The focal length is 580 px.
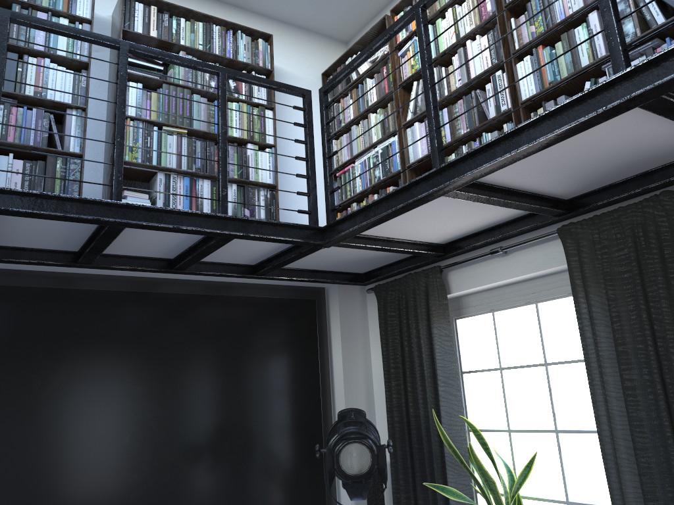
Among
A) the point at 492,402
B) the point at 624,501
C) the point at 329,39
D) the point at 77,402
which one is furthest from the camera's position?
the point at 329,39

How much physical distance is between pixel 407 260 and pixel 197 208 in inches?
55.6

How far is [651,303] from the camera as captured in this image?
2.48m

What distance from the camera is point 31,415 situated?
309cm

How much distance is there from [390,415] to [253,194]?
1688 millimetres

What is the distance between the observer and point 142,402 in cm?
341

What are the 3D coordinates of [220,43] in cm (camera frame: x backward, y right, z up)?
(-393, -79, 125)

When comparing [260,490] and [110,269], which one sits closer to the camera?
[110,269]

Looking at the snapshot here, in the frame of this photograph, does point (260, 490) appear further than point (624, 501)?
Yes

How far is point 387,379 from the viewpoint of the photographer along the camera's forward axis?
386 cm

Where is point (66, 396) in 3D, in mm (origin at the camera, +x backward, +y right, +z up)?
(-3200, -1486, -921)

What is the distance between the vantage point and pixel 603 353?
2596mm

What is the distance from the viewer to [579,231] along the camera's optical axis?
2789 millimetres

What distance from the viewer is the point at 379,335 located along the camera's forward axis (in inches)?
164

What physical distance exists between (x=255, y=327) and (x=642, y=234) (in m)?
2.42

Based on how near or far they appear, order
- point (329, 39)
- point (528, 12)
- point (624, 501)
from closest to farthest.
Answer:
point (624, 501) < point (528, 12) < point (329, 39)

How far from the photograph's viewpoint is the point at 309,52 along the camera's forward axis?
4.70 m

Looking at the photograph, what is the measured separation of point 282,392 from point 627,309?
2.25 metres

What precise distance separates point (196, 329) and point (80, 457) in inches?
37.4

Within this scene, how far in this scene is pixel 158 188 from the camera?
3.41 metres

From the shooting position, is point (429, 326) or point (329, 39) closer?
point (429, 326)

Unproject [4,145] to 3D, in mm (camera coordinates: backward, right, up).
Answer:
(-3027, -1723, 434)

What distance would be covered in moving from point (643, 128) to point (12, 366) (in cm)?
320
